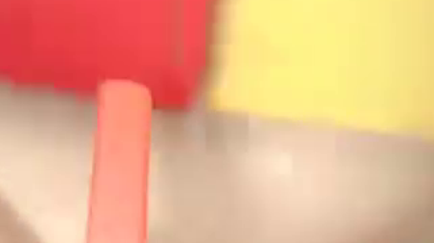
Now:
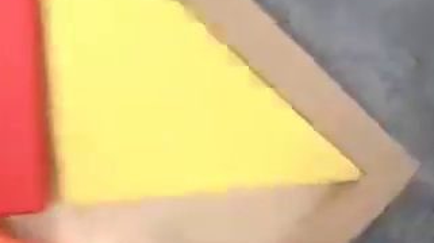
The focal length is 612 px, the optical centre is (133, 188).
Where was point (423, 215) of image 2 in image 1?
out of view
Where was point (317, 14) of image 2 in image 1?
out of view
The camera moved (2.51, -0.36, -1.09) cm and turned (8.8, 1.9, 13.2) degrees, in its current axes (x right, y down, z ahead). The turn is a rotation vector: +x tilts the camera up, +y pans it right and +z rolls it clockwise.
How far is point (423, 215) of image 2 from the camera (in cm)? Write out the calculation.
Same point in image 1: out of view, so can't triangulate
Depth ≈ 16.2 cm
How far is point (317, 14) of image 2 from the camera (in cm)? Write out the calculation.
Same point in image 1: out of view, so can't triangulate
Depth ≈ 14.9 cm
